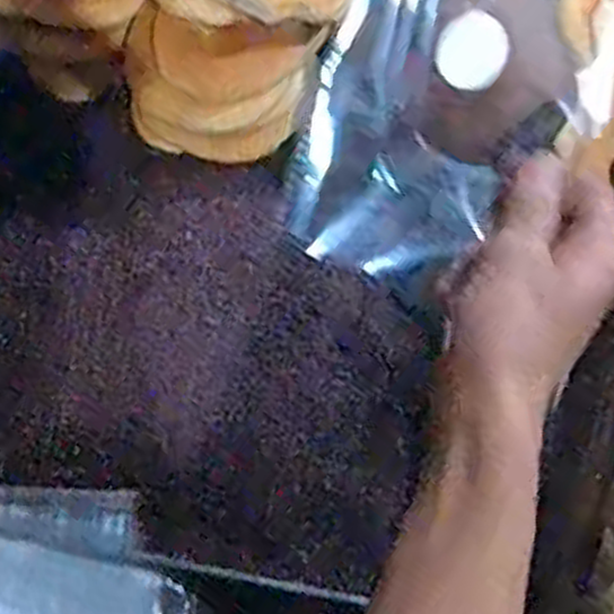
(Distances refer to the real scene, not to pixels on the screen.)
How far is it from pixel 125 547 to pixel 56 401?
118 millimetres

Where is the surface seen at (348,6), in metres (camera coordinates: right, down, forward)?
(0.029, -0.224, 0.671)

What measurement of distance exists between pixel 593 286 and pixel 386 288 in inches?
11.20

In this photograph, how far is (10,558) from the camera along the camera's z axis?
568 millimetres

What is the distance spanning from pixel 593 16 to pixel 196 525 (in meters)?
0.757

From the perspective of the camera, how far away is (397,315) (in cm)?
67.9

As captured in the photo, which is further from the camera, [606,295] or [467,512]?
[606,295]

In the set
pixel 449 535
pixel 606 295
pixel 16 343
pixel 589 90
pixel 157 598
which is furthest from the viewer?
pixel 589 90

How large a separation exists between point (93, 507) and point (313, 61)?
372 millimetres

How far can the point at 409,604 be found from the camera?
360mm

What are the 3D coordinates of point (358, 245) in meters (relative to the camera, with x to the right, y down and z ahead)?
(0.037, -0.047, 0.689)

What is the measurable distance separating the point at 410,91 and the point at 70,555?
1.381ft

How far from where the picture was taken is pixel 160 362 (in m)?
0.649

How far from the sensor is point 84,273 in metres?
0.672

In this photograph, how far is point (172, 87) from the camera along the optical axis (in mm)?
710

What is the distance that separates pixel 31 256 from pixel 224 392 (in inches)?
7.63

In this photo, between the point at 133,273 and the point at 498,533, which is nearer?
the point at 498,533

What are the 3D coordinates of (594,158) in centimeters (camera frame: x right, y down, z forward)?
(27.1, -14.1, 89.2)

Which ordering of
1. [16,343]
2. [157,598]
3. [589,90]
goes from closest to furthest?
[157,598] < [16,343] < [589,90]

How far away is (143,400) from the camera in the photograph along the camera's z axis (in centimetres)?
63.7

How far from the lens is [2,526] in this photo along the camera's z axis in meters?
0.578

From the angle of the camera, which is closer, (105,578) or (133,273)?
(105,578)

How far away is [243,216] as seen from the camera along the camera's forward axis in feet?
2.279
